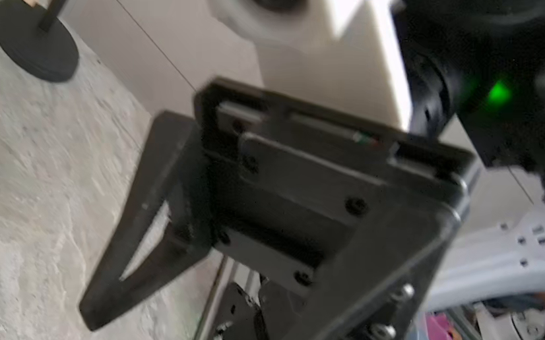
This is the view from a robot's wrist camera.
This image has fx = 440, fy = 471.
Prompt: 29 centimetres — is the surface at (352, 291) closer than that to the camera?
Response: yes

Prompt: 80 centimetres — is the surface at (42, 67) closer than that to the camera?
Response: yes

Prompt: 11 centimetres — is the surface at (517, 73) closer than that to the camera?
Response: no

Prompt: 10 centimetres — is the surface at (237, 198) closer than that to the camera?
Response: no

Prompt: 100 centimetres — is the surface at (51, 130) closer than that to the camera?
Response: yes

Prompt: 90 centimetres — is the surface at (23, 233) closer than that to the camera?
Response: yes

